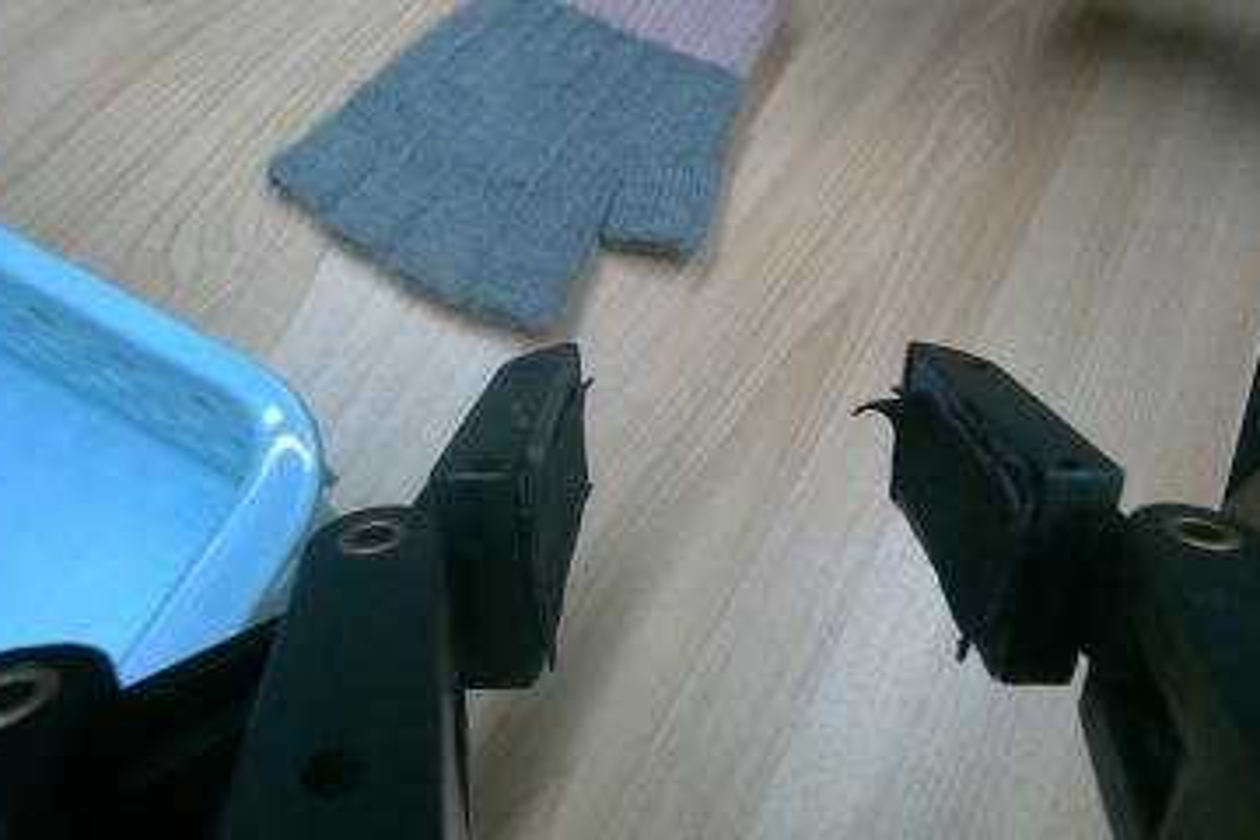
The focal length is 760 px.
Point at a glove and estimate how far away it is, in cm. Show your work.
Pixel: (526, 148)
Endpoints: (271, 166), (722, 166)
Span in pixels = 722 - 271 = 451 px
True span ≈ 12.6 cm
Distance = focal length · true span / span in pixels = 760 · 12.6 / 451 = 21.2 cm
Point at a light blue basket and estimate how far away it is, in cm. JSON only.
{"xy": [138, 467], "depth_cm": 17.7}
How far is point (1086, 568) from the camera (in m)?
0.078
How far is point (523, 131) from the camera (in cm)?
22.1
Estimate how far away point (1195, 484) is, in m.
0.216
